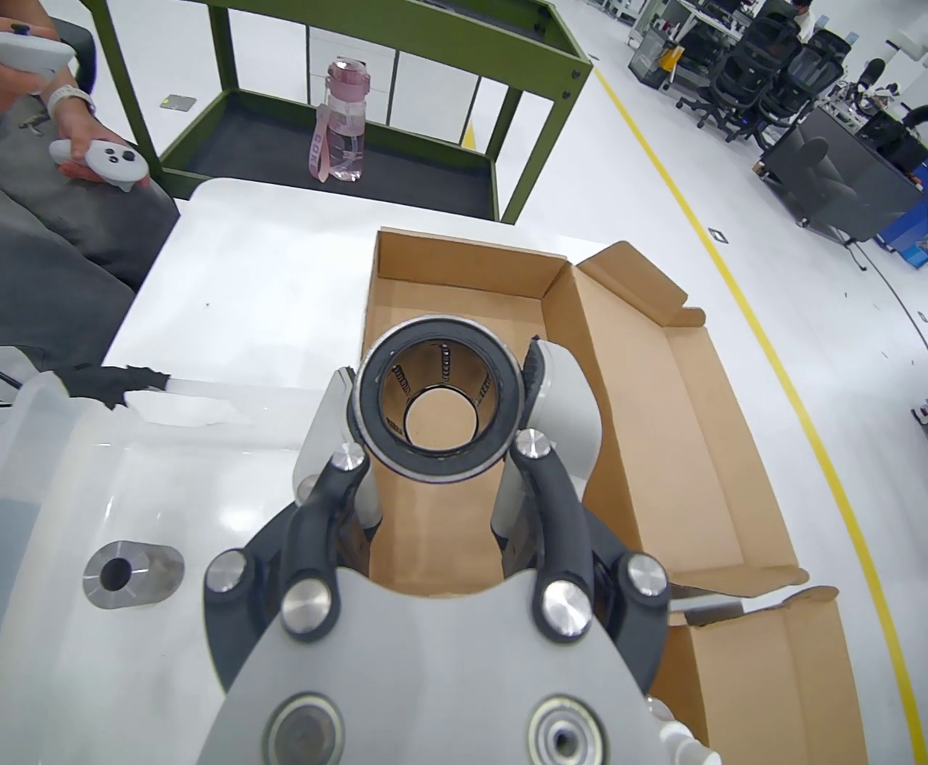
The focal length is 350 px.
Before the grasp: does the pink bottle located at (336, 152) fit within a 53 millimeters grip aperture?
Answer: No
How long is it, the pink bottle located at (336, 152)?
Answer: Roughly 218 millimeters
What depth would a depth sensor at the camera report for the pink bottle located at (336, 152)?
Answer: Roughly 719 millimeters
